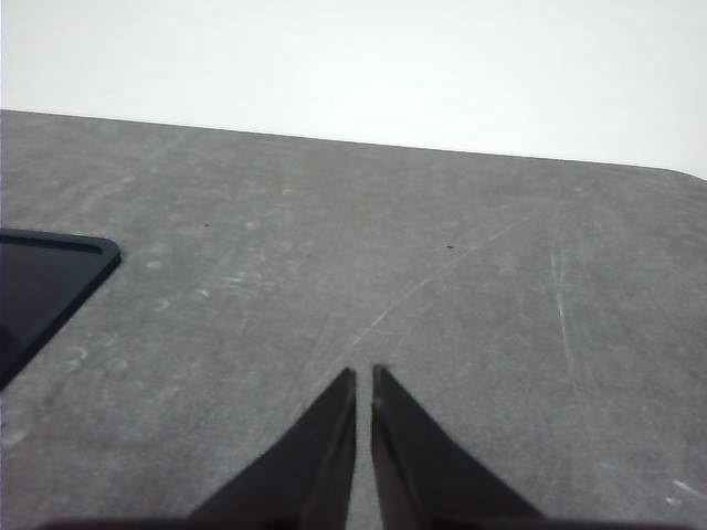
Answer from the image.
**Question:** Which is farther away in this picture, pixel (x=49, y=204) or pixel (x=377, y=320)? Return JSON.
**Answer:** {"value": "pixel (x=49, y=204)"}

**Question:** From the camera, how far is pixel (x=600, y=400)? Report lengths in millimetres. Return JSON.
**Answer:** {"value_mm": 311}

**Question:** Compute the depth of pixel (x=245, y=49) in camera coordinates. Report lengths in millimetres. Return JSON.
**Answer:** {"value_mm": 653}

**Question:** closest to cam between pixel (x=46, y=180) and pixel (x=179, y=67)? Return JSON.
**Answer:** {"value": "pixel (x=46, y=180)"}

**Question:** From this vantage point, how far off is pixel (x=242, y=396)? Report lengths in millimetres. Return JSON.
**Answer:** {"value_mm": 289}

